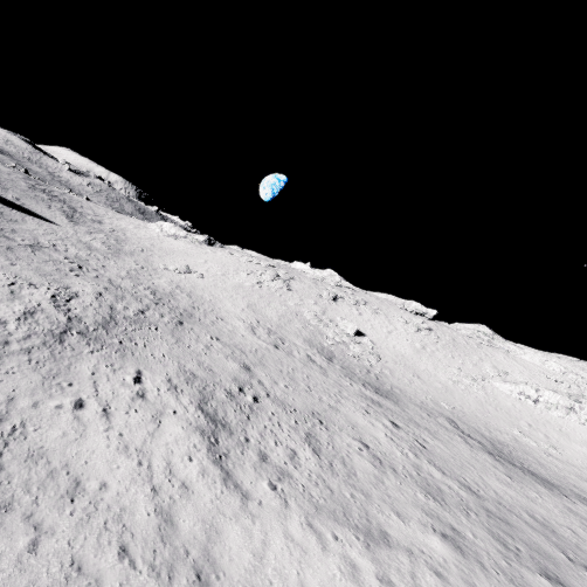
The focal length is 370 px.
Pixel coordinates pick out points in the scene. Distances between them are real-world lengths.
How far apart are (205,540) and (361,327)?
38766 mm

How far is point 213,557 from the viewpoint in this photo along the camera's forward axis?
31.6 feet

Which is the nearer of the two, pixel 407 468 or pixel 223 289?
pixel 407 468

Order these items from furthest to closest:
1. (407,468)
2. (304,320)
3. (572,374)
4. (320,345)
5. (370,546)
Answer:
(572,374) > (304,320) > (320,345) > (407,468) > (370,546)

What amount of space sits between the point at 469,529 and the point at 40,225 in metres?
45.0

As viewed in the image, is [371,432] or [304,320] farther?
[304,320]

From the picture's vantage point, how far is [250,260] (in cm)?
5994

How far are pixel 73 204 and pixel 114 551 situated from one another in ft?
207

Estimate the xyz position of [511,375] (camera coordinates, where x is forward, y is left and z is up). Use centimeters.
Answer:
(4766, -2704, -1039)

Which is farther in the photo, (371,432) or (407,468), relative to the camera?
(371,432)

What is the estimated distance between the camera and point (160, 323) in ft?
81.1

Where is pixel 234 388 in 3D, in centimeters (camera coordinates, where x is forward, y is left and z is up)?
(1973, 320, -513)

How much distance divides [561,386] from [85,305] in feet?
178

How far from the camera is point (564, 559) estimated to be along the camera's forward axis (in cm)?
1557

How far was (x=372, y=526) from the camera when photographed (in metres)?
13.2

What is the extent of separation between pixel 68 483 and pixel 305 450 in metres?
9.68

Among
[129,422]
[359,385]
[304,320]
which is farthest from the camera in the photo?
[304,320]

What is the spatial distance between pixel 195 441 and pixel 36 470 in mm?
5458

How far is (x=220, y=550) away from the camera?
9941 millimetres

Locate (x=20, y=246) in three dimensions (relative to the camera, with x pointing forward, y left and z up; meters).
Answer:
(28.08, 21.15, 3.61)

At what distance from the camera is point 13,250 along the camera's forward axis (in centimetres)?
2588

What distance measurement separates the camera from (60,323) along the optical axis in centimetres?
1841

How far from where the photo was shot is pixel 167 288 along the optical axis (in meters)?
36.9
